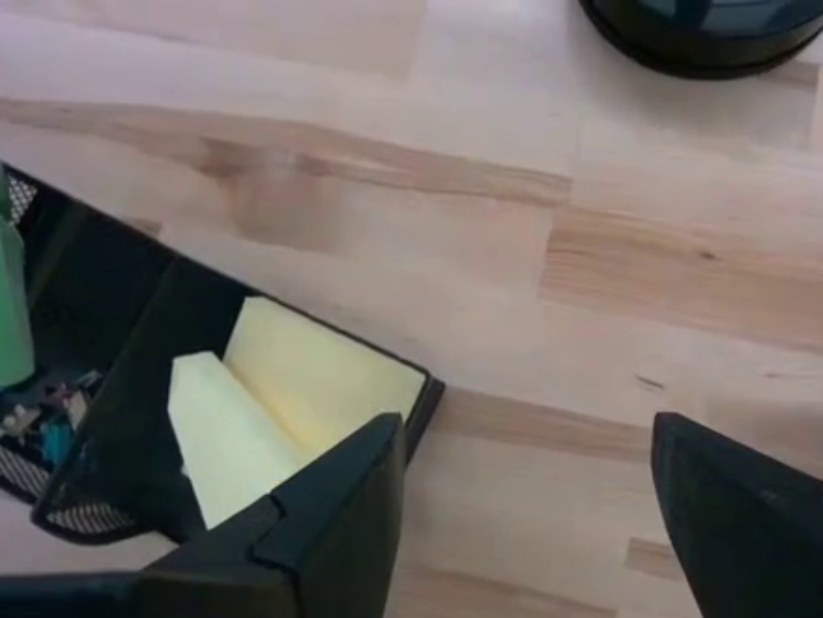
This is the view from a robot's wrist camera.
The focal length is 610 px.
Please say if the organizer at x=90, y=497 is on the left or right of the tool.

Left

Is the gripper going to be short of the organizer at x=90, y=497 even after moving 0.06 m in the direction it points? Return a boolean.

True

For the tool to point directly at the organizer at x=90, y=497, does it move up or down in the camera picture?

Down

